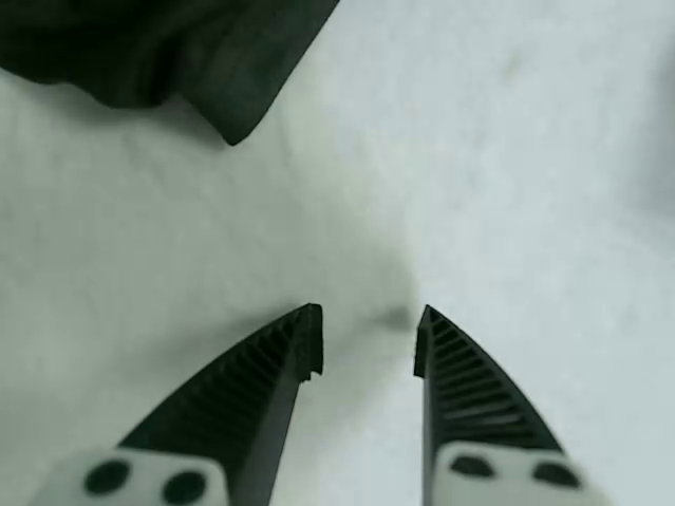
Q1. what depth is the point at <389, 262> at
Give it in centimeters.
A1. Roughly 13 cm from the viewpoint.

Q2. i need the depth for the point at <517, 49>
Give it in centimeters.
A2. Looks like 13 cm.

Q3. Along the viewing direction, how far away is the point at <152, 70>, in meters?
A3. It's about 0.12 m away.

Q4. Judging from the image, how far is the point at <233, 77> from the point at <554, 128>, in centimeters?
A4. Roughly 9 cm.

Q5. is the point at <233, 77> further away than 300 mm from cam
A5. No

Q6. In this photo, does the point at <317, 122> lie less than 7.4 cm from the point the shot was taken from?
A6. No

